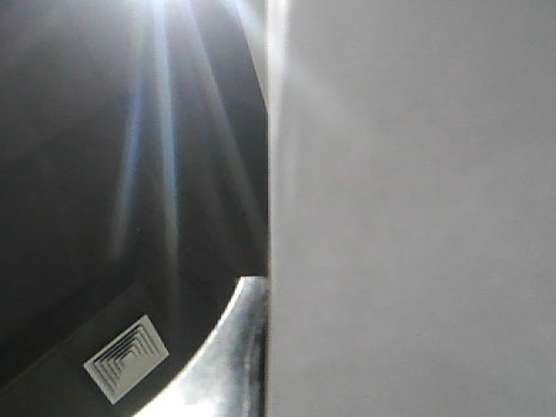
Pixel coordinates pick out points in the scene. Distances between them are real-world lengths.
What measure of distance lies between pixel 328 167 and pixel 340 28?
0.96 inches

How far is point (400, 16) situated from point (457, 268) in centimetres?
4.0

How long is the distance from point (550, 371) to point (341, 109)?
49 mm

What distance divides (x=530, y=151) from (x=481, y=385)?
0.034 meters

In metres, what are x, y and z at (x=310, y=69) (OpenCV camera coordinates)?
(0.004, -0.019, 0.082)

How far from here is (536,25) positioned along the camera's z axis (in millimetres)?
93

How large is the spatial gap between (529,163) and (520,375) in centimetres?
3.0

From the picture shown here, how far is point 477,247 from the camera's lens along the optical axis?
0.090 meters

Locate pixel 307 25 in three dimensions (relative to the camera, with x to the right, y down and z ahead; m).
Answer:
(0.004, -0.026, 0.084)

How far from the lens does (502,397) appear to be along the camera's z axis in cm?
8.9

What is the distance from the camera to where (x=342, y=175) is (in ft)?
0.304

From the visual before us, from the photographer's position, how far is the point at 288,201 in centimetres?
9.0

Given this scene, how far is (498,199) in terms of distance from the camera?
0.286 ft

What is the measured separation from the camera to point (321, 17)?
9.4cm

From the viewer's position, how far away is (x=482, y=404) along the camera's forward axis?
3.52 inches

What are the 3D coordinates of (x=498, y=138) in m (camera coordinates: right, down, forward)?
(0.032, -0.010, 0.088)

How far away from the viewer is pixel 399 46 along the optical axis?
9.5 cm

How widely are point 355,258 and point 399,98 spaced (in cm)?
2.6
